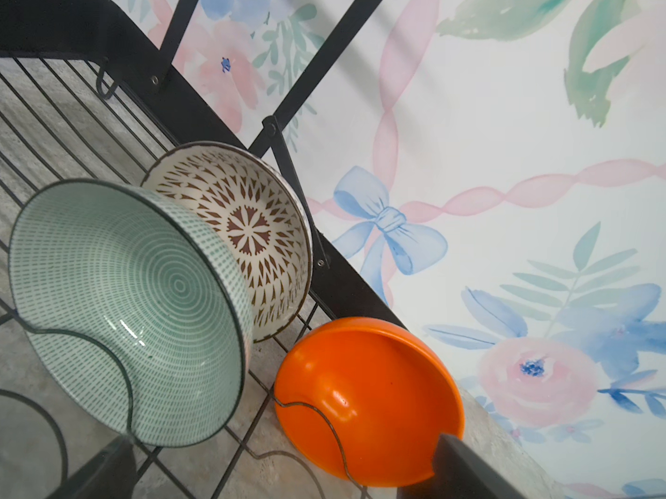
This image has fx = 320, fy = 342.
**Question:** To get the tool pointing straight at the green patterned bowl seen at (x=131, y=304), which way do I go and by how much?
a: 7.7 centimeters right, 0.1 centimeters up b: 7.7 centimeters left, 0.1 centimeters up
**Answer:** b

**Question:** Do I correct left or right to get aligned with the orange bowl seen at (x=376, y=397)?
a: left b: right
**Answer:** b

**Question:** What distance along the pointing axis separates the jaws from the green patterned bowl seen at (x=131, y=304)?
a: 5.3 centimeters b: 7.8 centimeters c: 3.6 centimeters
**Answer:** b

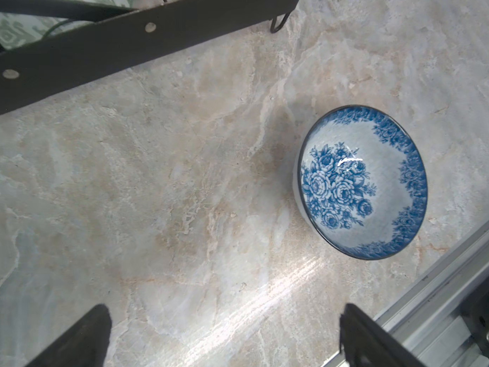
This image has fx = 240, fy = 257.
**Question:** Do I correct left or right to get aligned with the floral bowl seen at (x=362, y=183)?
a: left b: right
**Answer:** b

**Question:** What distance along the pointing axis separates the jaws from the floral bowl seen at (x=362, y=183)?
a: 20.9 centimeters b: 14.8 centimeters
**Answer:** b

